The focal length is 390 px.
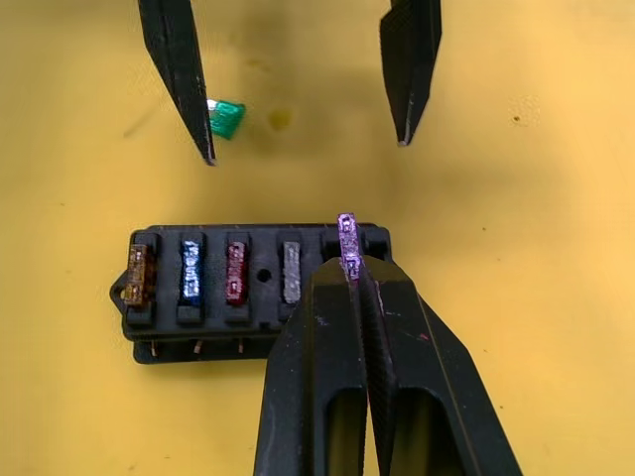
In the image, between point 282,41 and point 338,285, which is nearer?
point 338,285

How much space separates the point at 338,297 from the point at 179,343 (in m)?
0.082

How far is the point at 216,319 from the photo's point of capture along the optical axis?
12.4 cm

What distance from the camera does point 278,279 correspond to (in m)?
0.130

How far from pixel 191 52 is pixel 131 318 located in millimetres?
86

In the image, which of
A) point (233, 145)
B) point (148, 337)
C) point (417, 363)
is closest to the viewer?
point (417, 363)

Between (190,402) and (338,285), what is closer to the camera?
(338,285)

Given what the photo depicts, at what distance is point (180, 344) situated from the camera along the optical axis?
0.132 meters

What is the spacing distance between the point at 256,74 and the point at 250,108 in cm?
2.0

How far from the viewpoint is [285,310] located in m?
0.123

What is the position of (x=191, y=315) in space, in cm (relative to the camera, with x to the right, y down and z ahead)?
(-3.8, 2.5, 11.9)

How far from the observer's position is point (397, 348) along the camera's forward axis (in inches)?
2.53

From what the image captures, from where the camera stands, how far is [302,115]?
0.183 m

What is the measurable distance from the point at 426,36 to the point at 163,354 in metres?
0.144

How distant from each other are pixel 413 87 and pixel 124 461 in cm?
16.2

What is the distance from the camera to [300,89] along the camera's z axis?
7.42 inches

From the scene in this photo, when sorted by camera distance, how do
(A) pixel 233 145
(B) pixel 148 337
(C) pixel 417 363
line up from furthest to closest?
(A) pixel 233 145
(B) pixel 148 337
(C) pixel 417 363

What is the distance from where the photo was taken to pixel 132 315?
117 millimetres

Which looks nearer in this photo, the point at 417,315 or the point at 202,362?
the point at 417,315

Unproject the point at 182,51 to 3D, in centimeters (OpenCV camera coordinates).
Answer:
(-4.3, -5.8, 12.2)

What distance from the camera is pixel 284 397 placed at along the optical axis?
0.198 ft

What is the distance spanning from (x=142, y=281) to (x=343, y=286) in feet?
0.239

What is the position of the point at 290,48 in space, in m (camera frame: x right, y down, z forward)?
(-0.014, -0.094, 0.196)
